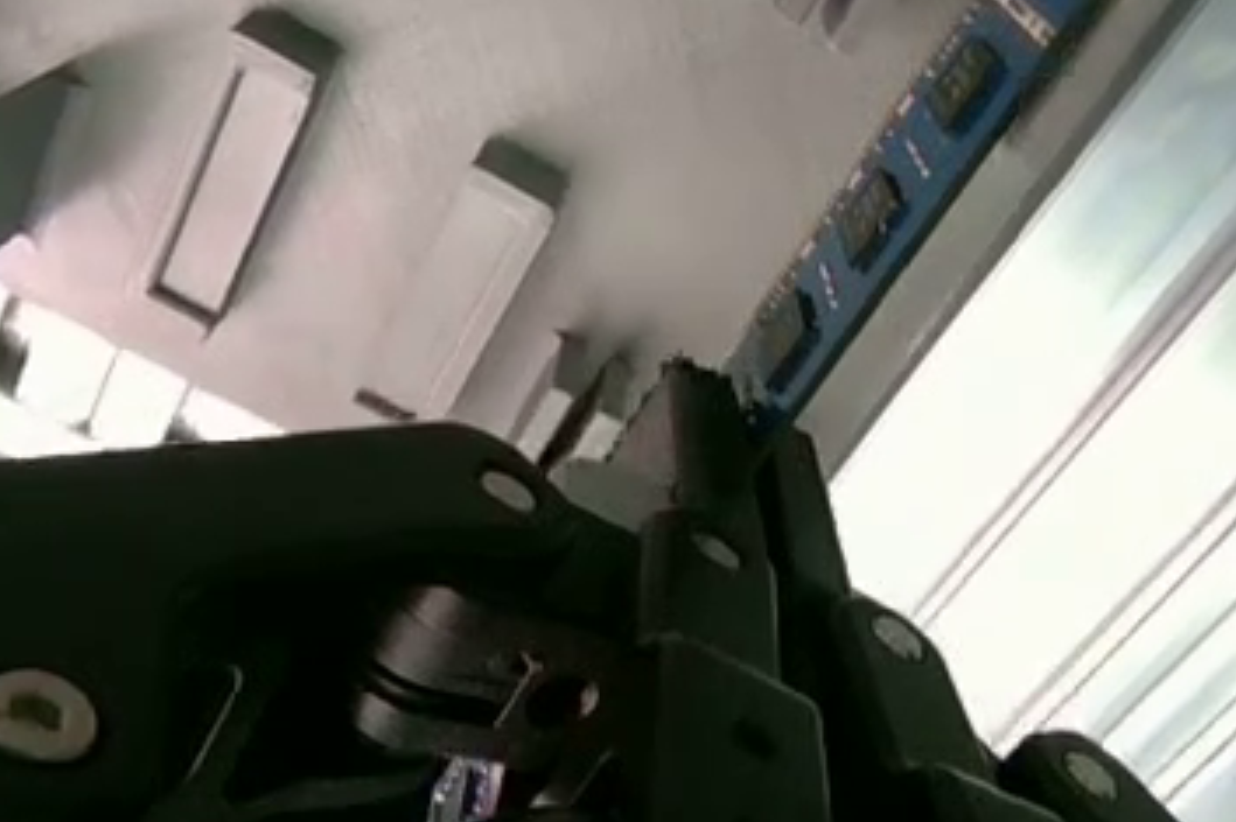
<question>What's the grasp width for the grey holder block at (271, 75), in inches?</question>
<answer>0.6 inches.</answer>
